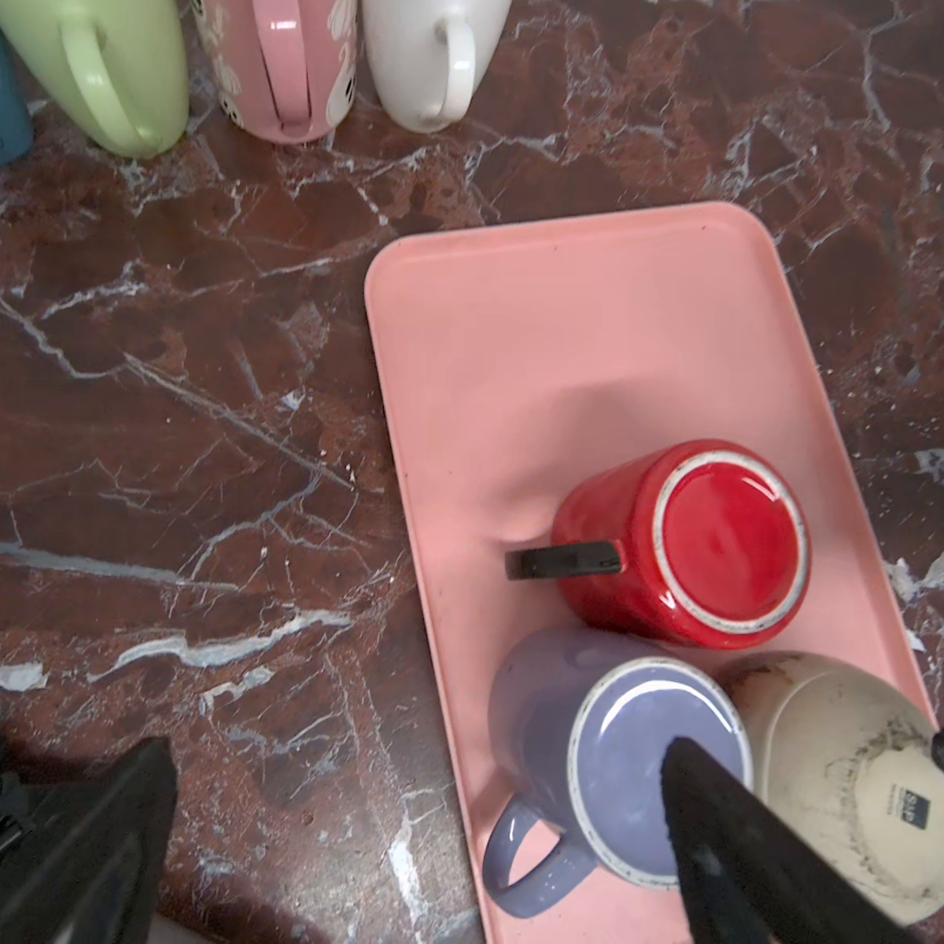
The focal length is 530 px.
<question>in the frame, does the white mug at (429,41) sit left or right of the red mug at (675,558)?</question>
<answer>left</answer>
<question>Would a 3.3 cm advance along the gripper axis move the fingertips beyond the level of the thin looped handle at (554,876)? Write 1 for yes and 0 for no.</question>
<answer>0</answer>
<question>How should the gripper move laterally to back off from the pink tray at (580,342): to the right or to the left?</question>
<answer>left</answer>
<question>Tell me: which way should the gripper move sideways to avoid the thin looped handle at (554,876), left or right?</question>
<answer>left</answer>
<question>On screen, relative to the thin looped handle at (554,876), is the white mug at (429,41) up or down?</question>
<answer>up</answer>
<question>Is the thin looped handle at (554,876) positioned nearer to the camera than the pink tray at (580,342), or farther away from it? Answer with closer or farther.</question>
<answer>closer</answer>
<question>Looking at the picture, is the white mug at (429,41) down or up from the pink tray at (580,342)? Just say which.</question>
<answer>up</answer>
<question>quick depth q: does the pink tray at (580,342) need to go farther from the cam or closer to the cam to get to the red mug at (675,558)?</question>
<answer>closer</answer>
